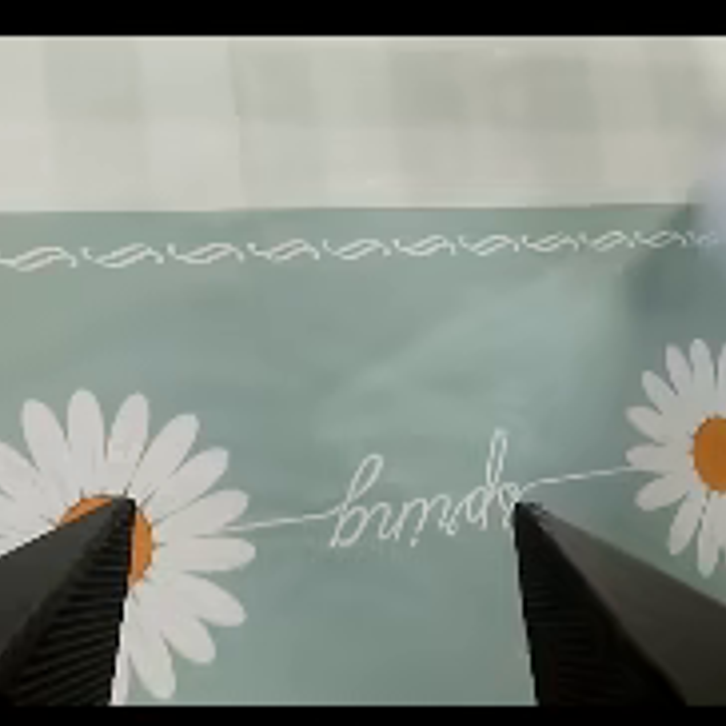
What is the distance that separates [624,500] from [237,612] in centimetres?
19.9

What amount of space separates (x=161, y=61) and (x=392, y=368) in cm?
16.5

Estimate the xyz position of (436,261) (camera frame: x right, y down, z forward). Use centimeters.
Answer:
(3.4, -4.7, 44.7)

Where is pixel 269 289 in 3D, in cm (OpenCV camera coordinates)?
(-4.0, -3.2, 40.9)

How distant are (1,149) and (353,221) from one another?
0.150 meters

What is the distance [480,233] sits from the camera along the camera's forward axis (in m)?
0.459

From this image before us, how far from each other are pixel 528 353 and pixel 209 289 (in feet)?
0.513

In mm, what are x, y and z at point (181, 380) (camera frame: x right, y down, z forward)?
(-73, 7, 385)

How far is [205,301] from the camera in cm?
39.6

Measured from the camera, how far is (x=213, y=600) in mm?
373

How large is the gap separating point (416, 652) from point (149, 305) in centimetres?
18.4

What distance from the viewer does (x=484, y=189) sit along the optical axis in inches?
18.32

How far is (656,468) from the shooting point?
0.475m

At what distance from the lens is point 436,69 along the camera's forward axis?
0.466 metres

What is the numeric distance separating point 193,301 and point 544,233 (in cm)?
18.2

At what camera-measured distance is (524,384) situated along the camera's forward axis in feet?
1.485

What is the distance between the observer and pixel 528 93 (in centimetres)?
48.6

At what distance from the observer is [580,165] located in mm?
492
